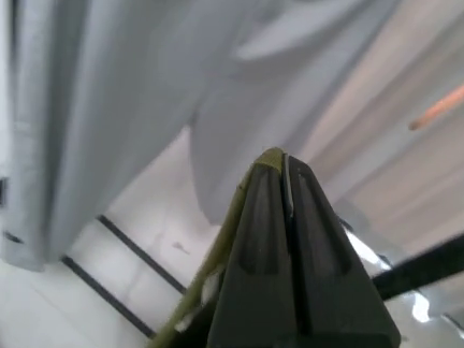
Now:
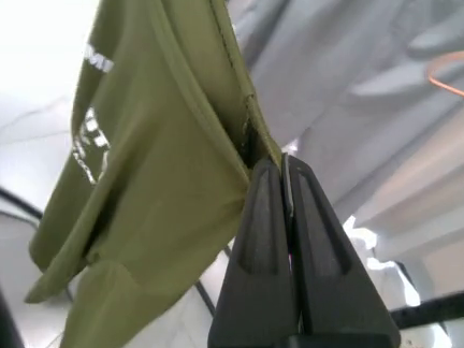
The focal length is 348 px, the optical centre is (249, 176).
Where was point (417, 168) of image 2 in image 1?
[325, 116]
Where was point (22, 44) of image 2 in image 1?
out of view
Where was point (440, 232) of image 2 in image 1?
[362, 175]
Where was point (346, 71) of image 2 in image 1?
[222, 32]
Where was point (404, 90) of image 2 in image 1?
[299, 42]
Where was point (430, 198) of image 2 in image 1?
[344, 143]
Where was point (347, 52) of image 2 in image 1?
[216, 5]
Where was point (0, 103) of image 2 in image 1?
out of view
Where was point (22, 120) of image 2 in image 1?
out of view
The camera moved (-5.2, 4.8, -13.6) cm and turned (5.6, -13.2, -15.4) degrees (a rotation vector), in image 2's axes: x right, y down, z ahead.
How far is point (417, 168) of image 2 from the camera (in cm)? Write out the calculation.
Match in image 1: (325, 116)
Lens distortion: small
Corrected for the turn = (325, 116) rotated by (-5.6, 13.2, 15.4) degrees = (423, 182)
Shift in y = 182 - 168 = 14 px
Pixels from centre = 182 - 176 = 6 px
Depth = (focal length * move down - pixels from centre * move ahead) / shift = (348 * 4.8 - 6 * (-13.6)) / 14 = (1670.4 - (-81.6)) / 14 = 1752 / 14 = 125.1 cm
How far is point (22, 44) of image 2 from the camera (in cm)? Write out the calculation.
Match in image 1: out of view, so can't triangulate
Depth ~ 116.1 cm
